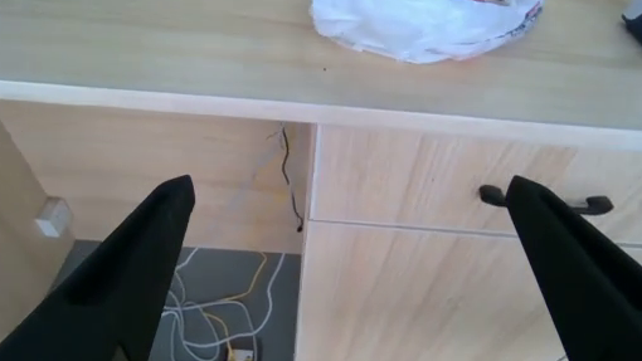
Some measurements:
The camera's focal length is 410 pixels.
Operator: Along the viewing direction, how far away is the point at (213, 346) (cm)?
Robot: 114.7 cm
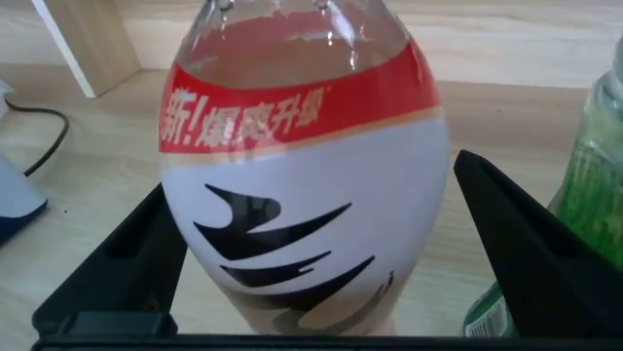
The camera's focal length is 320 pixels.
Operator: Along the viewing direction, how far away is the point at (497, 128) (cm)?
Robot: 30.7 cm
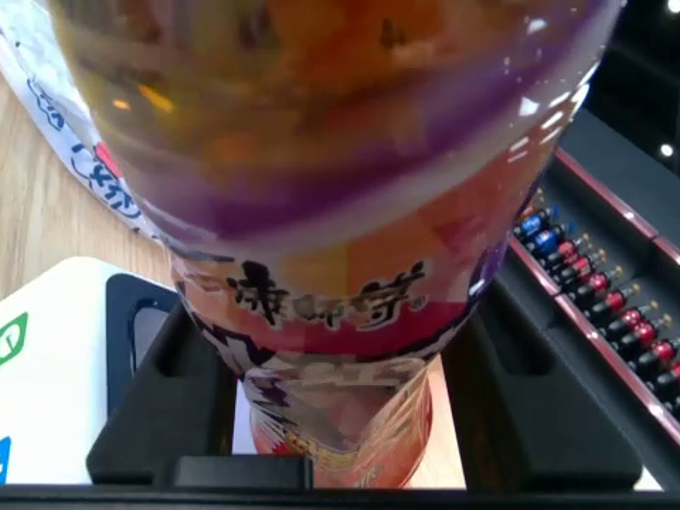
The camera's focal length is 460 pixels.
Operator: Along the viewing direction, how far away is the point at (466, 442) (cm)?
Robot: 9.1 cm
